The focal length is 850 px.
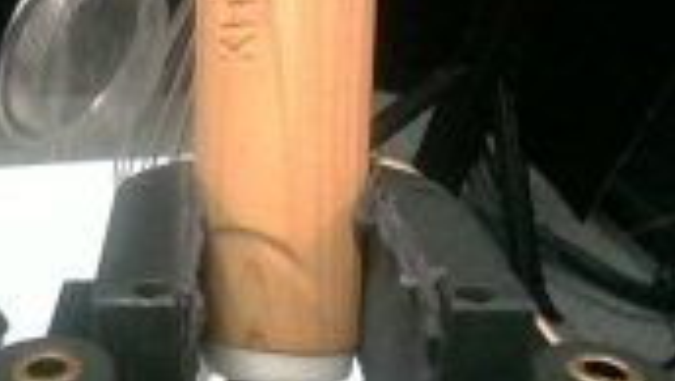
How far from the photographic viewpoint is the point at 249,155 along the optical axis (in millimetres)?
98

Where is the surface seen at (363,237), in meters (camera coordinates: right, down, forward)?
(0.003, 0.005, 0.101)

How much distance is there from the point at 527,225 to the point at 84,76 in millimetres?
1423

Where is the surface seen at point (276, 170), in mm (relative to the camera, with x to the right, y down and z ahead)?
(-7, -2, 97)

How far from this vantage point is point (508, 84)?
1.629 metres

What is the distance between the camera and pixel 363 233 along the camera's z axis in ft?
0.330

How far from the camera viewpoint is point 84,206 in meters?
0.528

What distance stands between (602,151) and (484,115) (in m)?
0.215

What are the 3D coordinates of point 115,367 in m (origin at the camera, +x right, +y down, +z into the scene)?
(-0.019, 0.015, 0.071)

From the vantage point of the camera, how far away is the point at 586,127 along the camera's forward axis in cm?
160.6

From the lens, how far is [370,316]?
0.323 ft

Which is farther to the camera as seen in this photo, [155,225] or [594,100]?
[594,100]

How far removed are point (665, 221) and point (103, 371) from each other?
168.9 cm

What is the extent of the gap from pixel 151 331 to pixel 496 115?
1602 millimetres

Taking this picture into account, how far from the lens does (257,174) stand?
0.098 m

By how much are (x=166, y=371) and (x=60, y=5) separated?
0.174 m

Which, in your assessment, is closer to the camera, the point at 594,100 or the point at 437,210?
the point at 437,210

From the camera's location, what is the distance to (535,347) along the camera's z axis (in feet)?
0.259

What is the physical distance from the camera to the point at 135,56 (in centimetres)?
25.4
